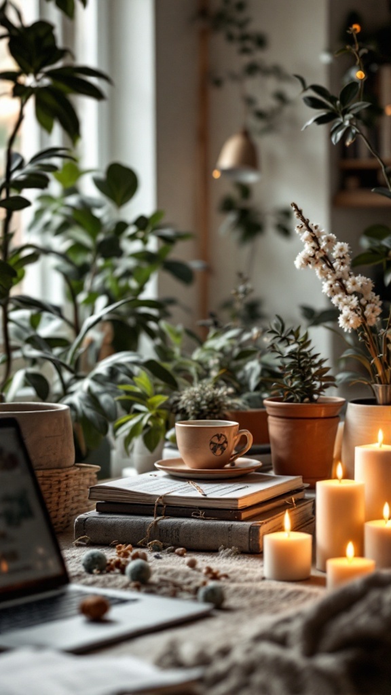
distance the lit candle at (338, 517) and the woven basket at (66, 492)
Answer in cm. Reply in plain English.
Roughly 45 cm in a straight line.
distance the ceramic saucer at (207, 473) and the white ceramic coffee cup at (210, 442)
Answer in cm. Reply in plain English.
Roughly 5 cm in a straight line.
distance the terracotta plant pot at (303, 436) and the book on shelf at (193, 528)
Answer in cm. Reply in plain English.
Roughly 29 cm in a straight line.
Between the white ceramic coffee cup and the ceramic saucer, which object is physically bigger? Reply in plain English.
The ceramic saucer is bigger.
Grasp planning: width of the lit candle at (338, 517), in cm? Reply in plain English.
About 6 cm across.
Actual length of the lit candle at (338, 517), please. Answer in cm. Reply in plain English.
It's about 14 cm long.
